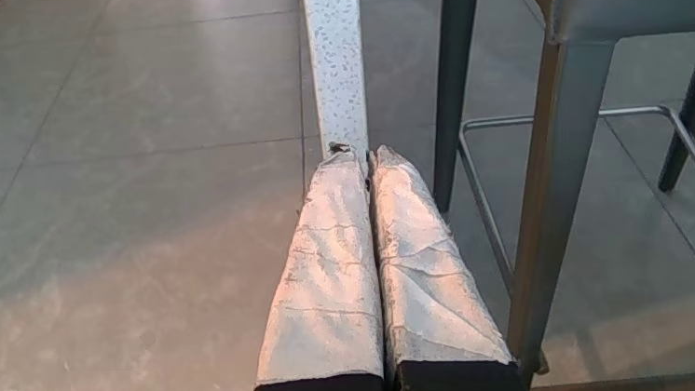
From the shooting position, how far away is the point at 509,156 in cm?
118.5

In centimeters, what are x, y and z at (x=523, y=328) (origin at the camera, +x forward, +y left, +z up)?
(63.4, -18.2, -13.8)

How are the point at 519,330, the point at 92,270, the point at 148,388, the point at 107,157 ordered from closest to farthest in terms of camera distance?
the point at 519,330 < the point at 148,388 < the point at 92,270 < the point at 107,157

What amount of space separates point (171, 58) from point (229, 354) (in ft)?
3.143

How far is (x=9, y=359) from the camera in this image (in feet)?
2.929

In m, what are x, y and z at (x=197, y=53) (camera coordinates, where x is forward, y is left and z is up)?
(1.578, 0.396, 0.377)

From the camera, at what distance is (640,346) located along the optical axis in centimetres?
86.0

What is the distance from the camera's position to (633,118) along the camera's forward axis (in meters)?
1.252

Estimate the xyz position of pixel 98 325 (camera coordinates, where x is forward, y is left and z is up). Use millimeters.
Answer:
(931, 396, -207)

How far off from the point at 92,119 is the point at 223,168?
0.399 m

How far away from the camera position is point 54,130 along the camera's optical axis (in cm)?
135.1

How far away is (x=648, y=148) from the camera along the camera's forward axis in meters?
1.181

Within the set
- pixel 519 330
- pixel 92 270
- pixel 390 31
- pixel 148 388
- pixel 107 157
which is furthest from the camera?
pixel 390 31

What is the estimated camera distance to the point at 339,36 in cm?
46.5

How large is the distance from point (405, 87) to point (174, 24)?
0.754 metres

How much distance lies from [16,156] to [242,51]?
0.612 m

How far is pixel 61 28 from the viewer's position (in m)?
1.749

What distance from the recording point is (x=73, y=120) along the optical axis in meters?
1.379

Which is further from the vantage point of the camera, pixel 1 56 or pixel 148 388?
pixel 1 56

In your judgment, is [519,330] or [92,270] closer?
[519,330]

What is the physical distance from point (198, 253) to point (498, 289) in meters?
0.504

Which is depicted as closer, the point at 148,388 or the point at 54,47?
the point at 148,388

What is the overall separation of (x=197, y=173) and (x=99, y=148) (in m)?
0.264
